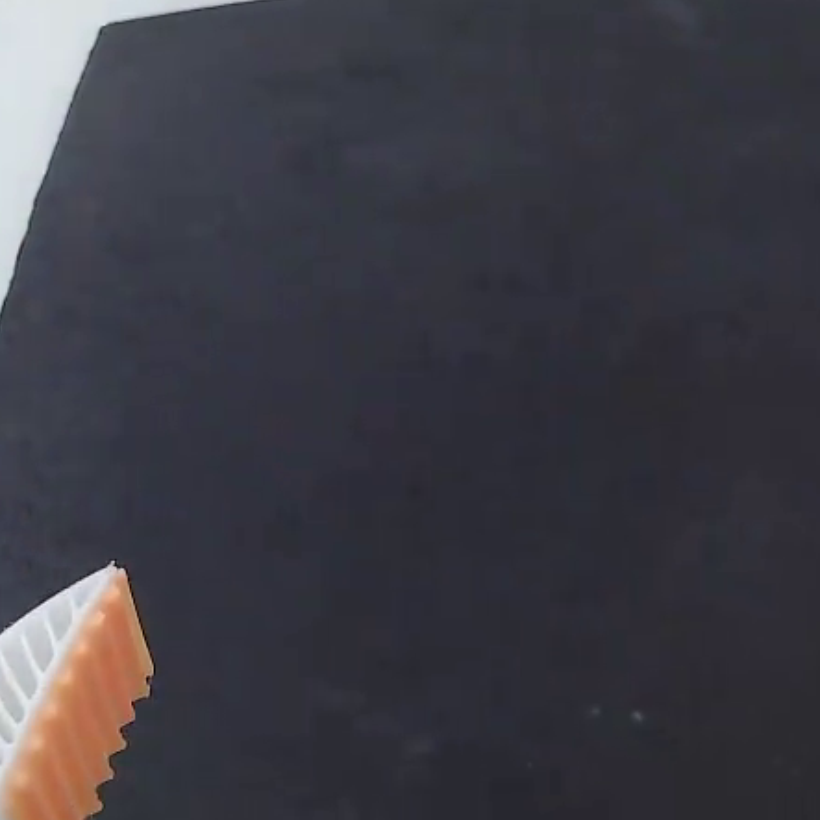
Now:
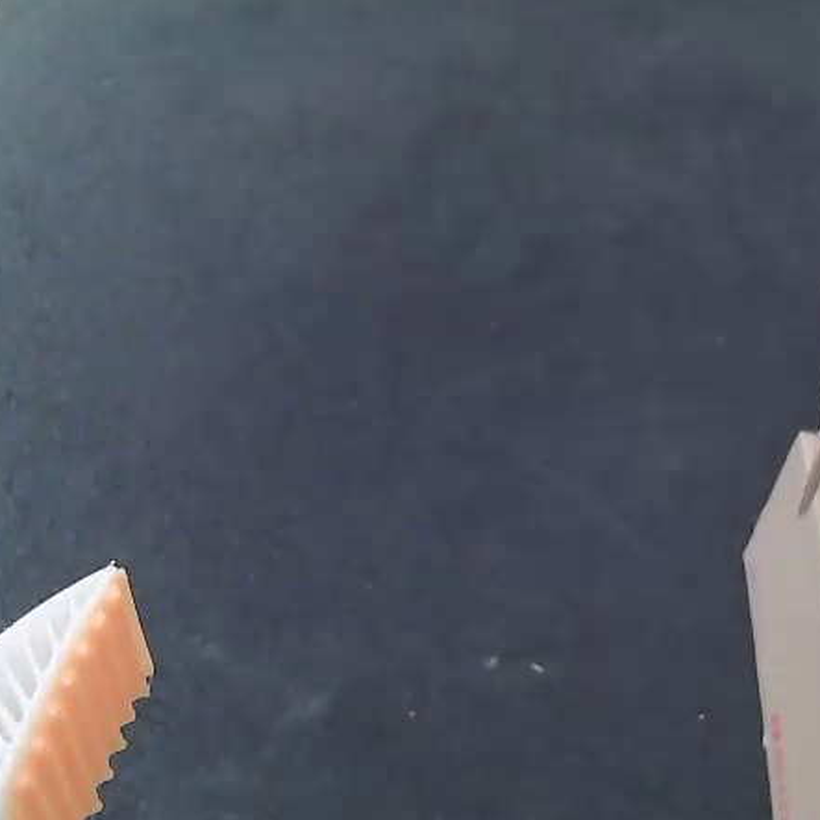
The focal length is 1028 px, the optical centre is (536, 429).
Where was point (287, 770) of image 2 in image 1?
[397, 808]
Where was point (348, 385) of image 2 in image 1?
[462, 447]
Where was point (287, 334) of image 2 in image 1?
[401, 395]
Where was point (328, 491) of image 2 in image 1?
[442, 547]
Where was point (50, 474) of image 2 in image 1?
[162, 517]
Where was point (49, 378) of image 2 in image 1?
[160, 423]
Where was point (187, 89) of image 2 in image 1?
[294, 148]
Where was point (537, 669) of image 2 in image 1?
[638, 717]
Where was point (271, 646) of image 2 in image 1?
[384, 691]
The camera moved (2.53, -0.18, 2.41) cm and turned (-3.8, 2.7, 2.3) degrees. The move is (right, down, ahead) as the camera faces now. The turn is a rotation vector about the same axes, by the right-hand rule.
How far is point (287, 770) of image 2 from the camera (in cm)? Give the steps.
Match in image 1: (397, 808)
Lens distortion: too large to triangulate
Depth by eye ≈ 33.5 cm
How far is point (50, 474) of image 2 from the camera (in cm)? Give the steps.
Match in image 1: (162, 517)
Lens distortion: too large to triangulate
Depth by eye ≈ 39.8 cm
